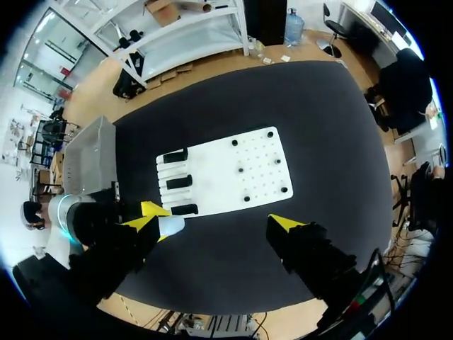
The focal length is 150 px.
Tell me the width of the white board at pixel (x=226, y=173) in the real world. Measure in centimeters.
15.9 centimeters
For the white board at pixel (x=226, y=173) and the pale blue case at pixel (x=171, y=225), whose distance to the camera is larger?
the white board
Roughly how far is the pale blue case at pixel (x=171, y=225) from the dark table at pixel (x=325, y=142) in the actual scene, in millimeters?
359 millimeters
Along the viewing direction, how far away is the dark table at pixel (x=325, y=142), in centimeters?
28.6 centimeters
